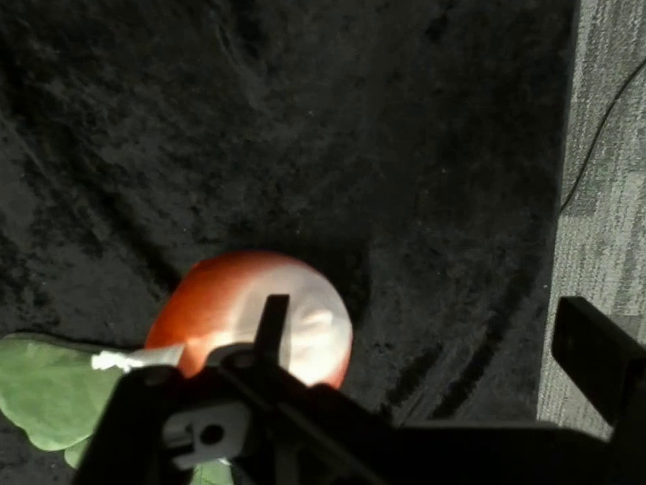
Which lies at a shorter distance from the camera: the radish located at [214, 316] or point [371, 166]?
[A] point [371, 166]
[B] the radish located at [214, 316]
[B] the radish located at [214, 316]
I'd like the distance from the camera to point [470, 23].
[A] 0.188 m
[B] 0.339 m
[A] 0.188 m
Is the distance from the camera to point [427, 46] smaller than the distance from the camera to point [271, 302]?
[A] No
[B] Yes
[A] No
